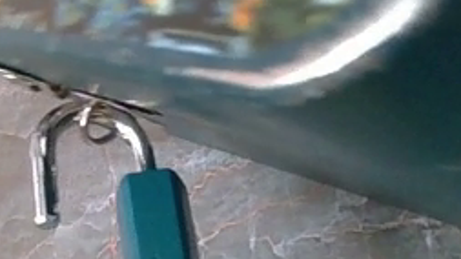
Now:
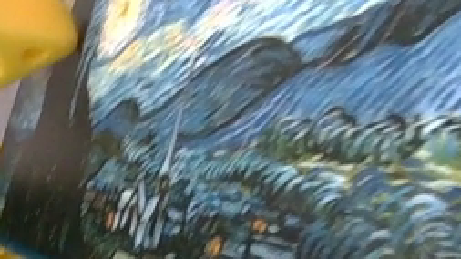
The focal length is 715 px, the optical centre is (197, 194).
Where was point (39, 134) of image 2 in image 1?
out of view
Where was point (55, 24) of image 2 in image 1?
out of view
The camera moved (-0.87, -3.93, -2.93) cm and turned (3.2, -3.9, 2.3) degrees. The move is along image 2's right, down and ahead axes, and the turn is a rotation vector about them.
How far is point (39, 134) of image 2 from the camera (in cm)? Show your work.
Same point in image 1: out of view, so can't triangulate
Estimated depth ~ 18.3 cm
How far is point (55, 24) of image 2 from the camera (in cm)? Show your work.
Same point in image 1: out of view, so can't triangulate
Estimated depth ~ 17.3 cm
